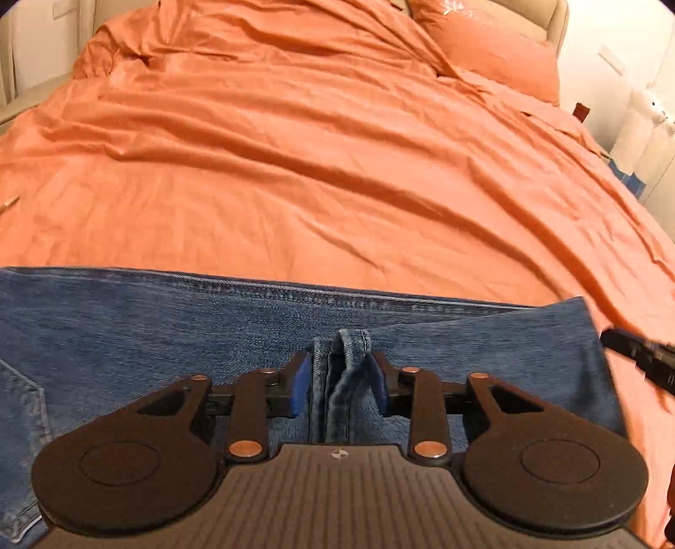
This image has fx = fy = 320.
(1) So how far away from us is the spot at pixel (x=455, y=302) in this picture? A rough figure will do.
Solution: About 22 centimetres
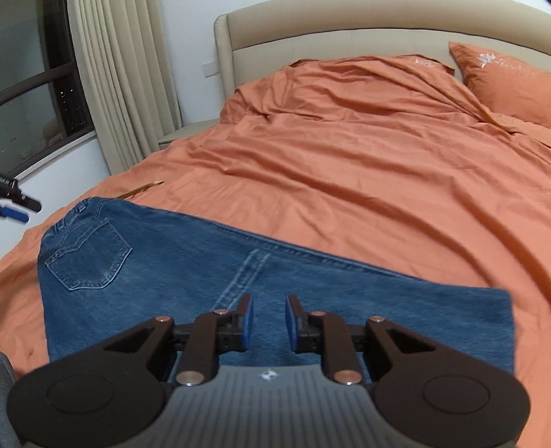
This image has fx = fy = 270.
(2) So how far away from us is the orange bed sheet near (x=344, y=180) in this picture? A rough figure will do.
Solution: About 42 centimetres
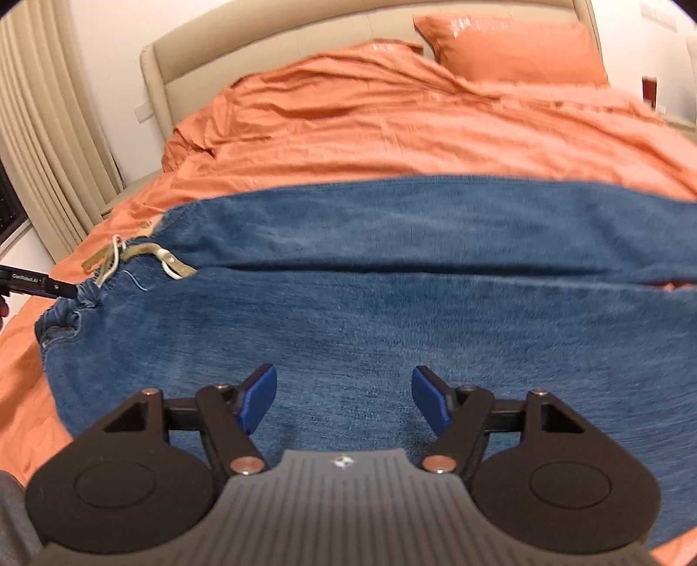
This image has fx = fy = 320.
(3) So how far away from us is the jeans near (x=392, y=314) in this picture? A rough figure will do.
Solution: About 24 centimetres
